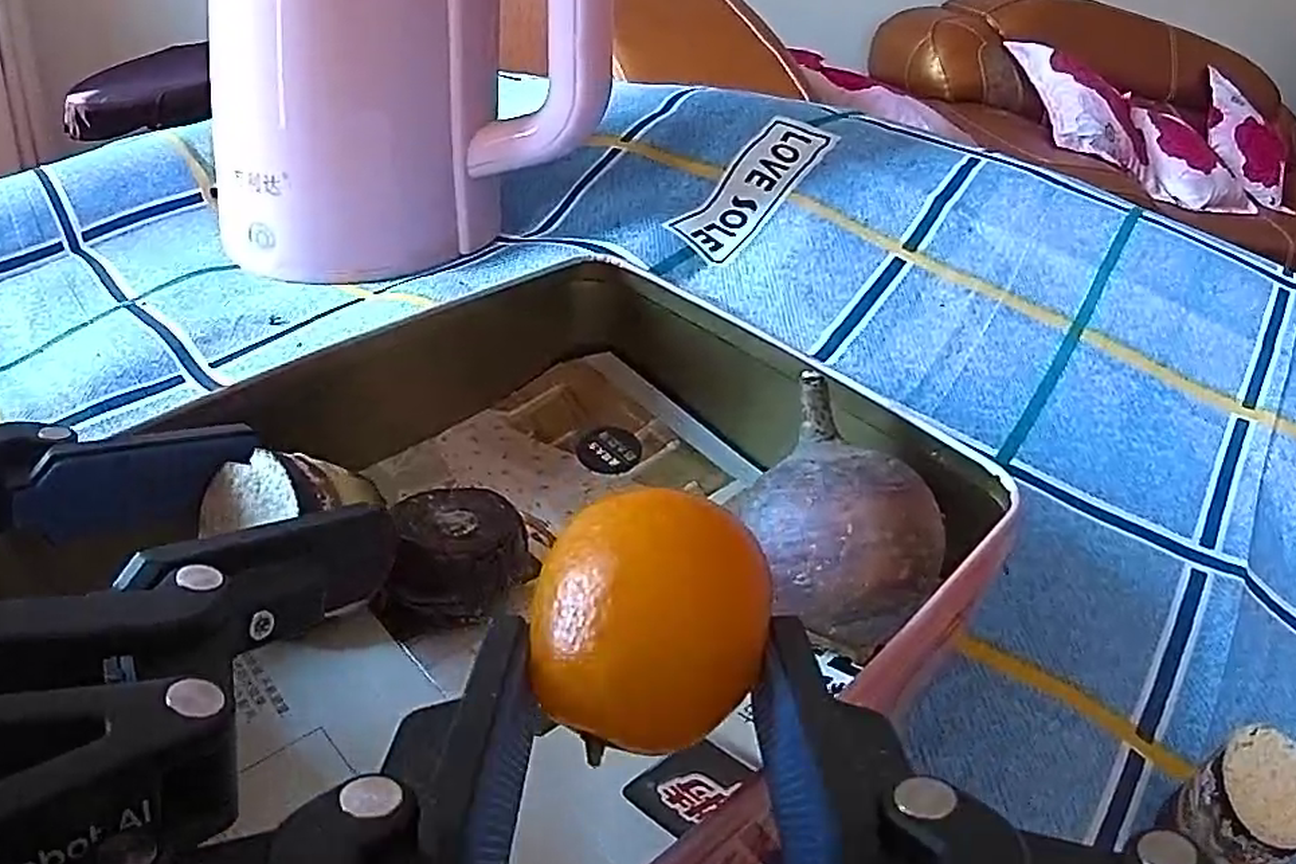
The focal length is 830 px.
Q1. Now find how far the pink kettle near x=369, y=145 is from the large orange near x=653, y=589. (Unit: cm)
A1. 26.7

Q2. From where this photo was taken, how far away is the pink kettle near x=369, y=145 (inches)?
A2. 12.2

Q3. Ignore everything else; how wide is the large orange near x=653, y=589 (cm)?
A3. 3.2

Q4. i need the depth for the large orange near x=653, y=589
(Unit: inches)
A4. 4.2

